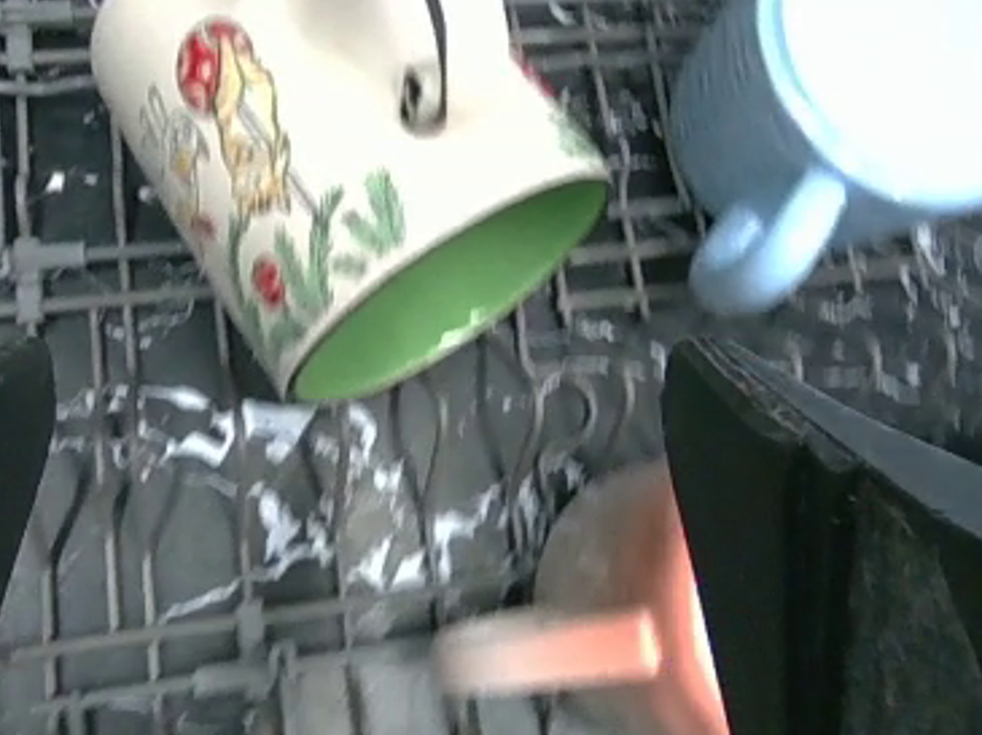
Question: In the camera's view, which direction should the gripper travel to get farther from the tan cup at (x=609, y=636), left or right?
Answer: left

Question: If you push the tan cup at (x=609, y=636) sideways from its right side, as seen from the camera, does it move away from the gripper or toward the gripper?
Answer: toward the gripper

